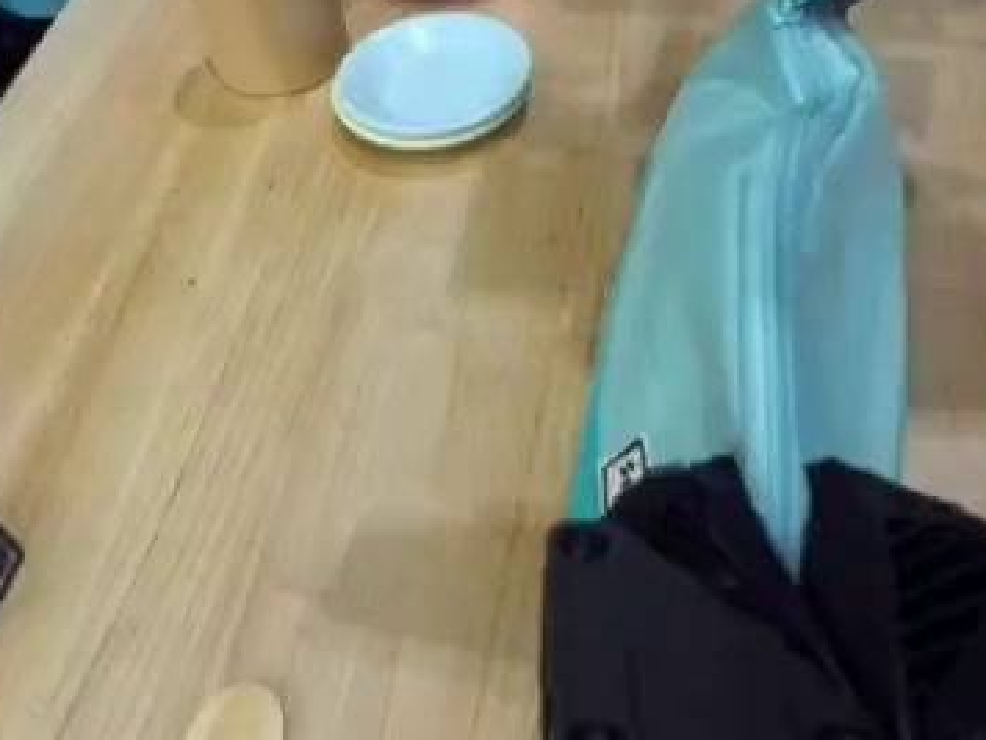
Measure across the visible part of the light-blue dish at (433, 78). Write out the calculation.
Actual span ≈ 7.8 cm
Edge pixels: (334, 82), (530, 67)
Apparent span = √((530 - 334)² + (82 - 67)²) = 197 px
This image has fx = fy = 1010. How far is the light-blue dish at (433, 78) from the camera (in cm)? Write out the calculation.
Depth = focal length × actual span / apparent span = 1010 × 7.8 / 197 = 40.0 cm
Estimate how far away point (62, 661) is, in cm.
27.4
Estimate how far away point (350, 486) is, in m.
0.30
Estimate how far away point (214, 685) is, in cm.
26.6
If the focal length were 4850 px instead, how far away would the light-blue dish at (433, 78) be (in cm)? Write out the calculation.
Depth = focal length × actual span / apparent span = 4850 × 7.8 / 197 = 192.0 cm
